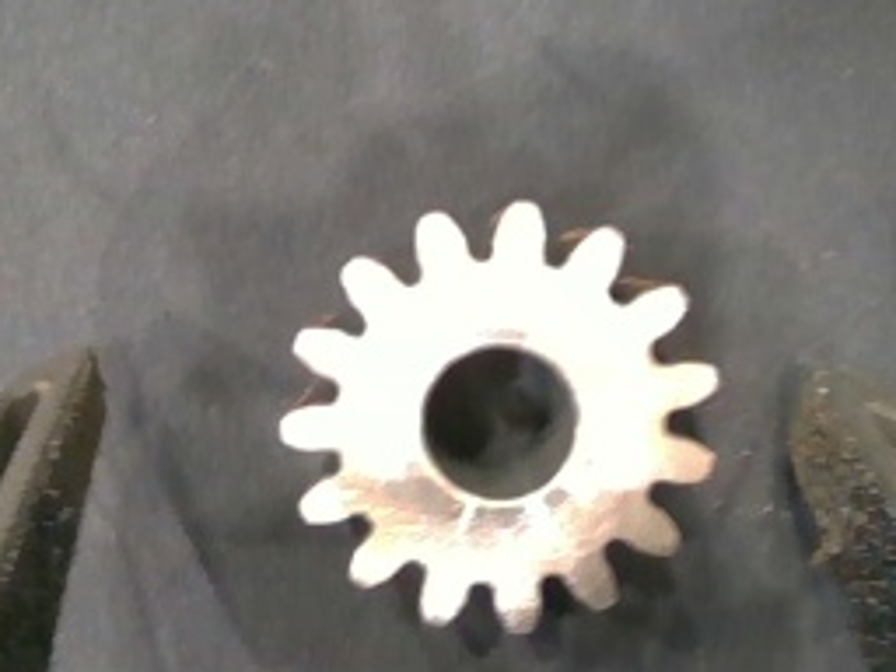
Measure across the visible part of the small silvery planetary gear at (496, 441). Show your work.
True size ≈ 4.0 cm
Opposite edges: (490, 595), (507, 211)
Apparent size = sqrt((507 - 490)^2 + (595 - 211)^2) = 384 px
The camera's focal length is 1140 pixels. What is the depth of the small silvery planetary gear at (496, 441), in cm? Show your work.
Distance = focal length * true size / apparent size = 1140 * 4.0 / 384 = 11.9 cm
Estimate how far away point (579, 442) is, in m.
0.12
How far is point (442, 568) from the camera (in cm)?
11.9
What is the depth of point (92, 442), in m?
0.12
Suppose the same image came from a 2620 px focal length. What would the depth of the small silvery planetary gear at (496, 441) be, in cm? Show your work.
Distance = focal length * true size / apparent size = 2620 * 4.0 / 384 = 27.3 cm
